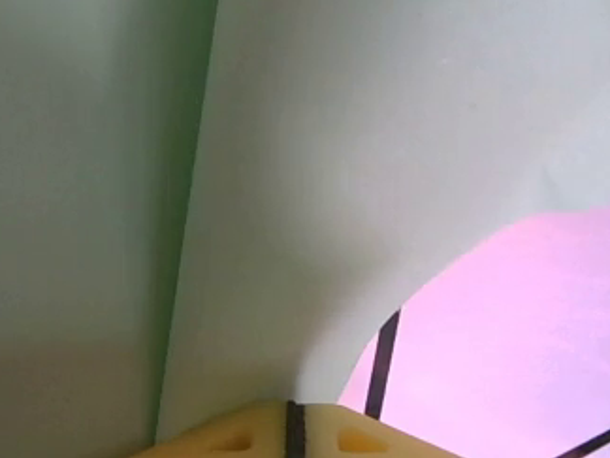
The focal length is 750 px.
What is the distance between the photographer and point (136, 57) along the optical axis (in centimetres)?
6.9

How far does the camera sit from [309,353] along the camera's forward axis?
9.4 cm

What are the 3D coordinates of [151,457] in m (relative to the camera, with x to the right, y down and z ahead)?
(-0.016, 0.023, 0.078)

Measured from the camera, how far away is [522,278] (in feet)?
0.436

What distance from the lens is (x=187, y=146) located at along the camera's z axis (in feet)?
0.249

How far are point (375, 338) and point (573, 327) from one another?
63mm

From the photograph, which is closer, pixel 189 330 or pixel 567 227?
pixel 189 330

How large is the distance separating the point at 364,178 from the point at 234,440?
3.3 centimetres

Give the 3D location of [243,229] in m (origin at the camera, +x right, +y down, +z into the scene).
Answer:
(-0.007, 0.000, 0.081)

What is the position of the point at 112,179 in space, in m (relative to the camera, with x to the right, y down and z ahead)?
(-0.019, -0.005, 0.071)

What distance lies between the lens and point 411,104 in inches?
3.41

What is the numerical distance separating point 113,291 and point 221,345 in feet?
0.050

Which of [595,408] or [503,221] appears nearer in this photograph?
[503,221]

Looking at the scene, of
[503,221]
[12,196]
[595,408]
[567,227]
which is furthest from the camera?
[595,408]

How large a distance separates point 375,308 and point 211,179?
0.108 ft

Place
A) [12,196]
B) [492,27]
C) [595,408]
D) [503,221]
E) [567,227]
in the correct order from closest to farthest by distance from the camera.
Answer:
[12,196] < [492,27] < [503,221] < [567,227] < [595,408]

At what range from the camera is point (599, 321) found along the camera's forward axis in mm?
161

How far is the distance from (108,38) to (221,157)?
17mm

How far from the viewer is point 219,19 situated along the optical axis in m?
0.073

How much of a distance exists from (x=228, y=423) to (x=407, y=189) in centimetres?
3.5

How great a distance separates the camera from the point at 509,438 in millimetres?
145

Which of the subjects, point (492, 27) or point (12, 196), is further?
point (492, 27)

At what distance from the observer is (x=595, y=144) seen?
125mm
